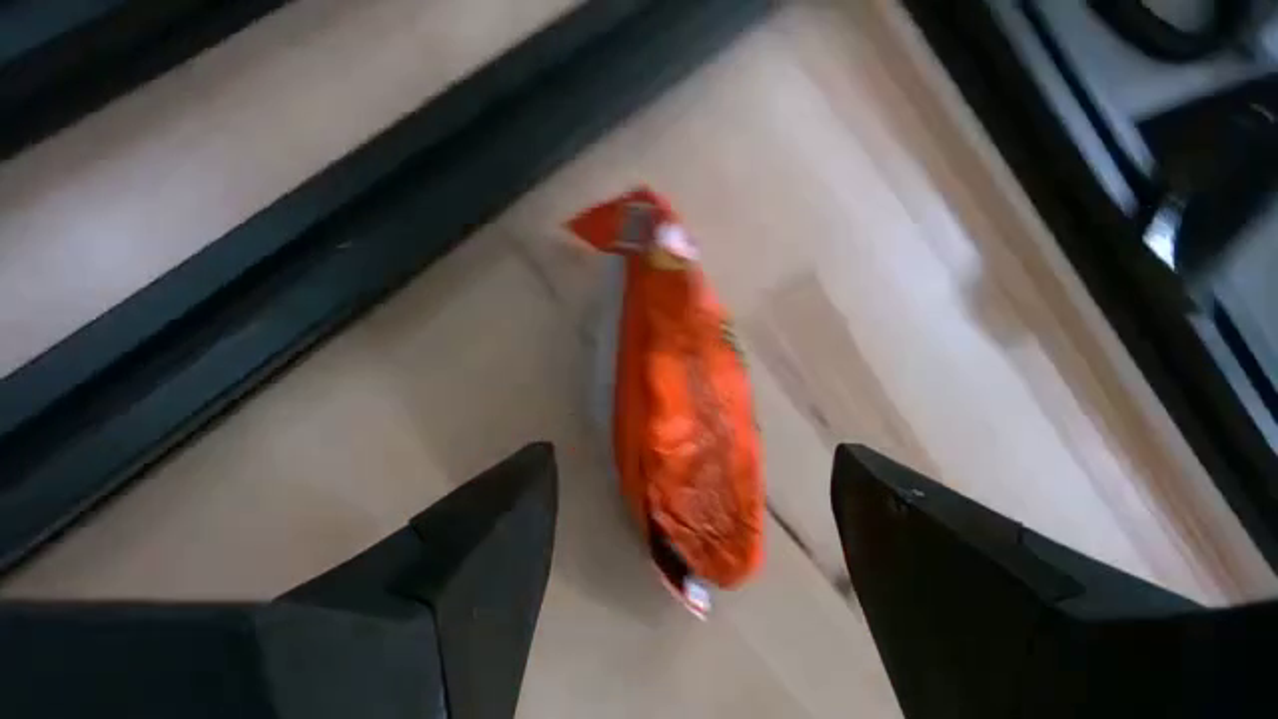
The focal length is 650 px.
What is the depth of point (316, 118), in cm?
12.2
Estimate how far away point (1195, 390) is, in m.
0.189
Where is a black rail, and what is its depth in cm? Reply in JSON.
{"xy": [400, 178], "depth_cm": 12.3}
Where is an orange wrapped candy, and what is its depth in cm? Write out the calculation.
Location: (689, 430)
Edges: (612, 414), (751, 386)
Apparent size = √((751 − 612)² + (414 − 386)²) = 142 px
Actual size ≈ 2.7 cm
Depth = focal length × actual size / apparent size = 650 × 2.7 / 142 = 12.4 cm
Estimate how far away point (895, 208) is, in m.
0.168
